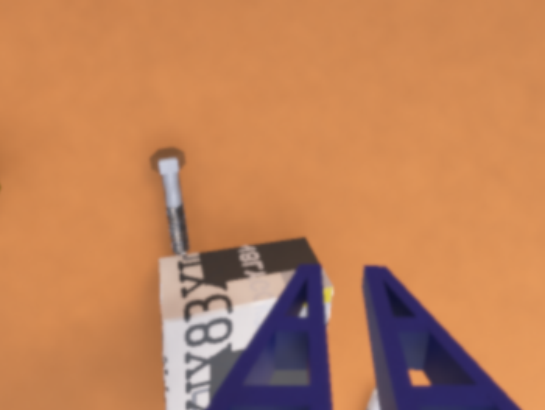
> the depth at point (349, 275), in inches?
Its depth is about 8.1 in.
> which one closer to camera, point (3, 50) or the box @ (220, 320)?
Point (3, 50) is closer.
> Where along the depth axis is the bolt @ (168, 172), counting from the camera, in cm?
Close to 14.4 cm.
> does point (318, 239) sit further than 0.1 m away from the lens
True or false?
True.
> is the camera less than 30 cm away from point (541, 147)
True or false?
True.
